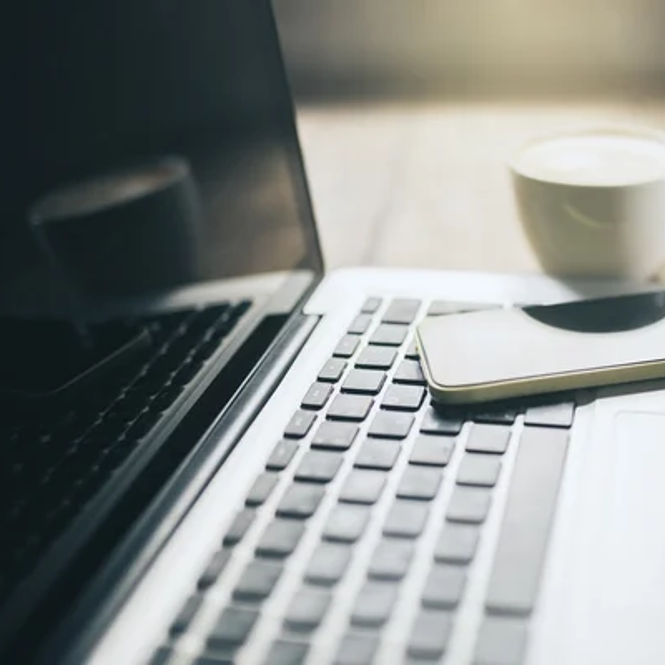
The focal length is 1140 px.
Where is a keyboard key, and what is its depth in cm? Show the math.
Position in the image: (527, 521)
Endpoints: (506, 612), (547, 429)
Size in pixels = sqrt((547 - 506)^2 + (612 - 429)^2) = 188 px
Physical size ≈ 6.3 cm
Depth = focal length * physical size / size in pixels = 1140 * 6.3 / 188 = 38.2 cm
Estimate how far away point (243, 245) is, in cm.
58.1
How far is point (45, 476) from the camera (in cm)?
39.8
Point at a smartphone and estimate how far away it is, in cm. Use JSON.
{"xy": [571, 344], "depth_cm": 46.1}
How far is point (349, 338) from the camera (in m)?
0.48
